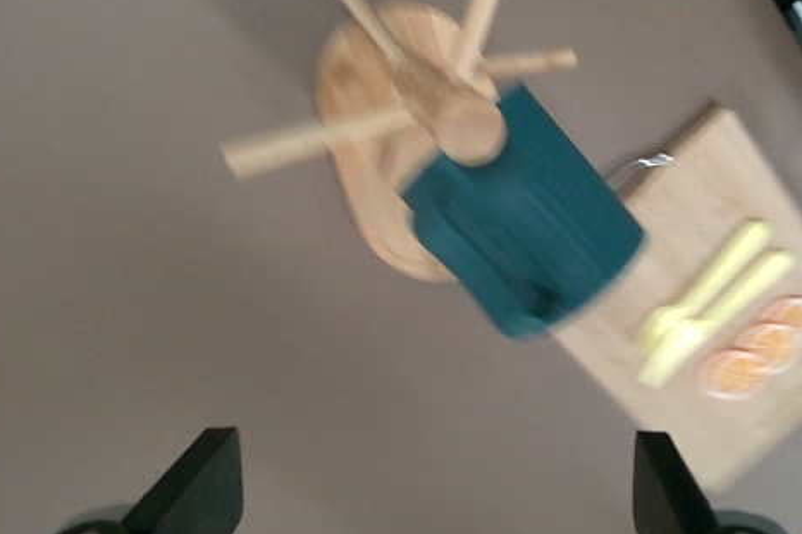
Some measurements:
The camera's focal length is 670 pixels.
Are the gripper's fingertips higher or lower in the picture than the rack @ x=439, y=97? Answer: lower
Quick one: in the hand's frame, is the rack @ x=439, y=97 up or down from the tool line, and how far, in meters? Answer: up: 0.101 meters
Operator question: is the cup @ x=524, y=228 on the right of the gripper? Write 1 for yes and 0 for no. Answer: 1
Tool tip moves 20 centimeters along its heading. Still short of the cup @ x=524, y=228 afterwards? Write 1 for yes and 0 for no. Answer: 0
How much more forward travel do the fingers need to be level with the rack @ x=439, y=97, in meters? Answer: approximately 0.109 meters
